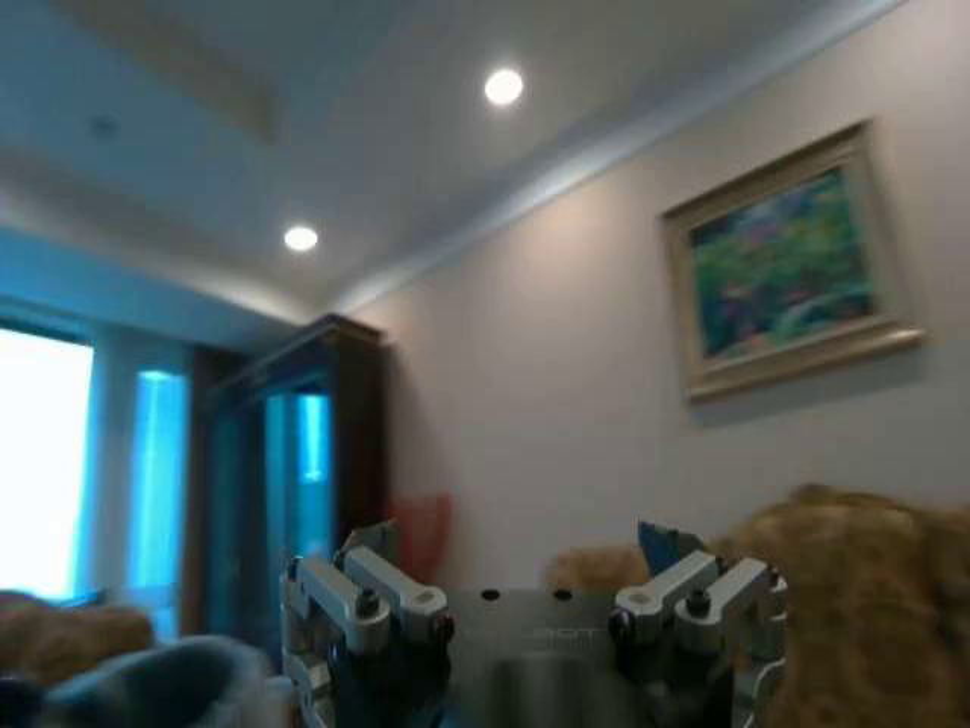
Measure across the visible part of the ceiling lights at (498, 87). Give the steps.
Real size ≈ 18.6 cm
Endpoints: (484, 87), (523, 87)
Size in the image = 523 - 484 = 39 px
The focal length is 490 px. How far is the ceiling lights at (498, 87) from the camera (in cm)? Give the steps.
Depth = focal length · real size / size in the image = 490 · 18.6 / 39 = 233.7 cm
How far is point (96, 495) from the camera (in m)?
3.322
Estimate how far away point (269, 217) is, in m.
2.911
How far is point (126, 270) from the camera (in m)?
2.736
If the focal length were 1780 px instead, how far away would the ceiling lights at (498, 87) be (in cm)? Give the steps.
Depth = focal length · real size / size in the image = 1780 · 18.6 / 39 = 848.9 cm
